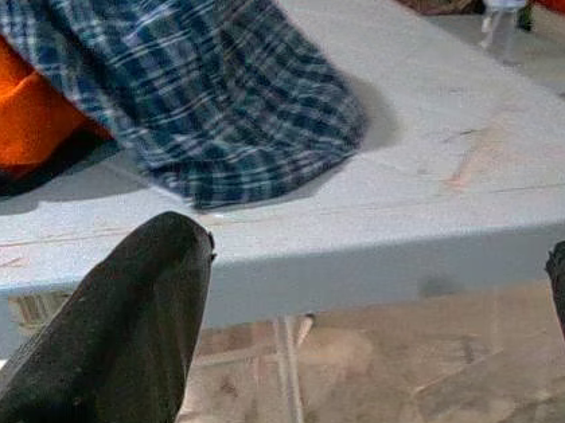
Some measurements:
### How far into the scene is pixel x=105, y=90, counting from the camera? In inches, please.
11.5 in

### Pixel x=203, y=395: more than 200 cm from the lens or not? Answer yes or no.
No

